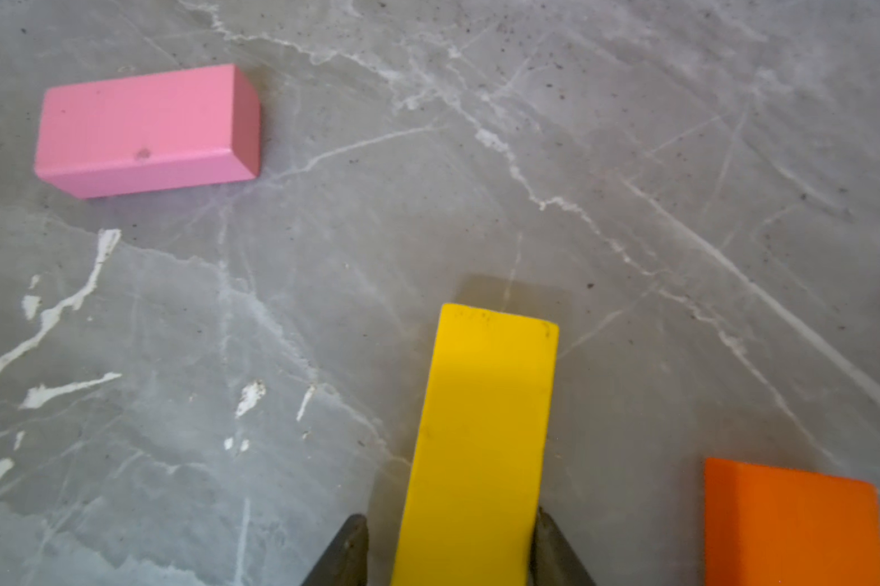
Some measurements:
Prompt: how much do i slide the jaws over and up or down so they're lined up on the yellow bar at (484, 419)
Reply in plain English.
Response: 1.0 cm to the right and 3.1 cm up in the gripper frame.

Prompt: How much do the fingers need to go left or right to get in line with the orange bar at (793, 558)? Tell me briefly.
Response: Roughly 7.2 cm to the right.

